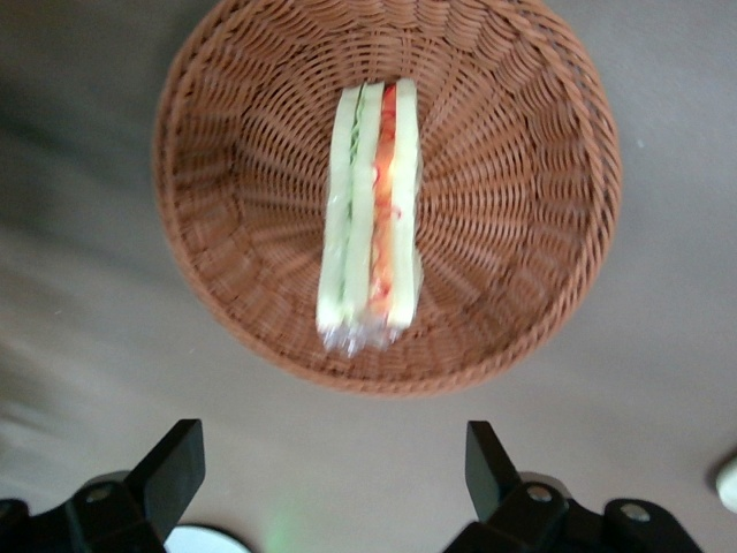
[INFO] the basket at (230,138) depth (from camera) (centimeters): 31.0
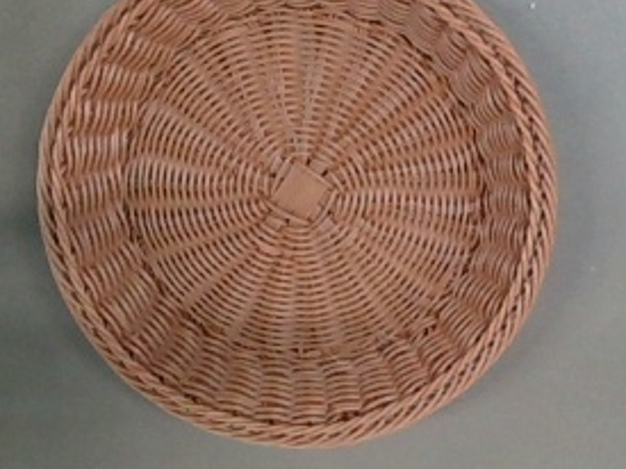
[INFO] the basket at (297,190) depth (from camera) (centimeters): 53.7
